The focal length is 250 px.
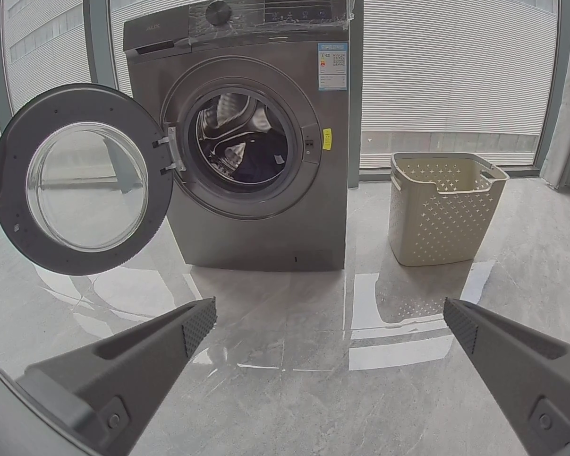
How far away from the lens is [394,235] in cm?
84.1

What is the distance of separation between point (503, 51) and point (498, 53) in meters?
0.040

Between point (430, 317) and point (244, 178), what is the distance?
707mm

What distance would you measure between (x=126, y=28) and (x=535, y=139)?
2298 mm

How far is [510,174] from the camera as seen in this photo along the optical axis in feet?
4.061

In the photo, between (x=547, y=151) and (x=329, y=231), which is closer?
(x=329, y=231)

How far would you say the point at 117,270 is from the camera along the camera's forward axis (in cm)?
95.1

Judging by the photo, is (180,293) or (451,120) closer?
(180,293)

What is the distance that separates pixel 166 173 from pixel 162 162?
3.3 cm

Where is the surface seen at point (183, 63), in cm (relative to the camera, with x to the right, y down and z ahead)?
(-26.4, -38.7, 50.0)

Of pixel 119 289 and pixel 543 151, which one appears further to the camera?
pixel 543 151

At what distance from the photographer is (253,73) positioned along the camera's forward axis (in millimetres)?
500

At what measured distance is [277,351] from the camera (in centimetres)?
65.8

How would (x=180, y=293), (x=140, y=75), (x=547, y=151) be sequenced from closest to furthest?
(x=140, y=75)
(x=180, y=293)
(x=547, y=151)

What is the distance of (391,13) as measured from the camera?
81.9cm

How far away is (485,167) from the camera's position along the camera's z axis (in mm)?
700

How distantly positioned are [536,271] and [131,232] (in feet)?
4.468

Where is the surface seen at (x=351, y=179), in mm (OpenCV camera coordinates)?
(372, -266, 1323)

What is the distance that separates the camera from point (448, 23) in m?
0.792

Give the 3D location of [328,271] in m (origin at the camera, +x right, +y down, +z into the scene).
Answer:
(0.149, 0.156, 0.860)

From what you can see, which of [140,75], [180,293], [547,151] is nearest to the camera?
[140,75]

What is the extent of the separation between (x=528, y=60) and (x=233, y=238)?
191.6 centimetres

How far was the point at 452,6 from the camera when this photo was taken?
0.729 m
